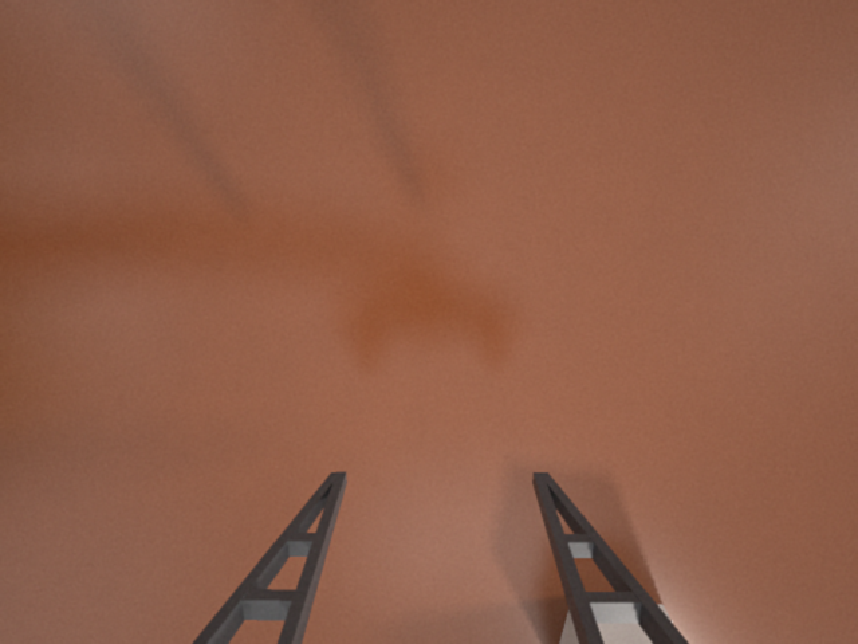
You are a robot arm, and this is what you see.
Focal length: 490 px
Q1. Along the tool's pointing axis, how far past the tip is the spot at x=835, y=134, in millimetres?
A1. about 52 millimetres

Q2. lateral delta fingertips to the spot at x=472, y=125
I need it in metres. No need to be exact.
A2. right 0.01 metres

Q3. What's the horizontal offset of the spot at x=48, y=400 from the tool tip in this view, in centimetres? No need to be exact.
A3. left 15 centimetres

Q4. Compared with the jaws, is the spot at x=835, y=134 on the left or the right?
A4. right

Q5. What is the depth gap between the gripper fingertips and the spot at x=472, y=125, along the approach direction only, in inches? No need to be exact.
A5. about 2 inches

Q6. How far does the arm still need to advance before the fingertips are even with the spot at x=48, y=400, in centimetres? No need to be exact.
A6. about 4 centimetres

